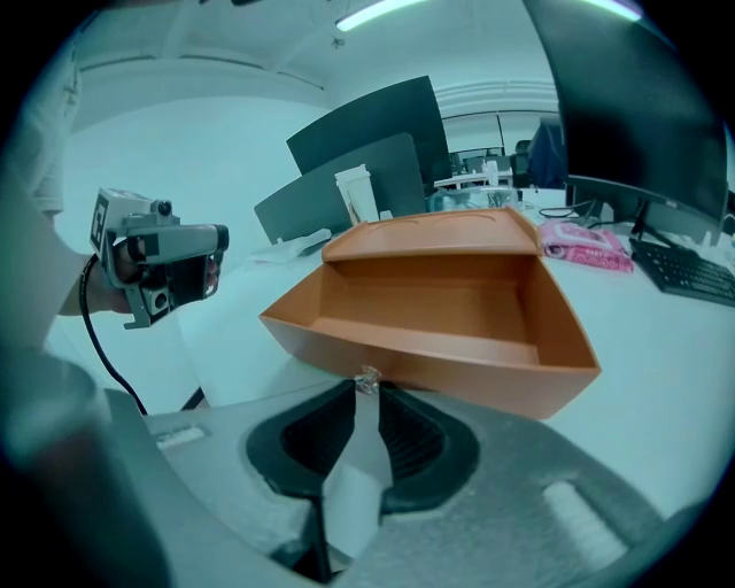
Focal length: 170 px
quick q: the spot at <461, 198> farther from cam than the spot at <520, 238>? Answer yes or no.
Yes.
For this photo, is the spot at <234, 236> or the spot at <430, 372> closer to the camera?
The spot at <430, 372>.
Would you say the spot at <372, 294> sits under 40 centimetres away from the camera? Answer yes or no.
Yes.
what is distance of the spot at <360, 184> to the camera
38.9 centimetres.
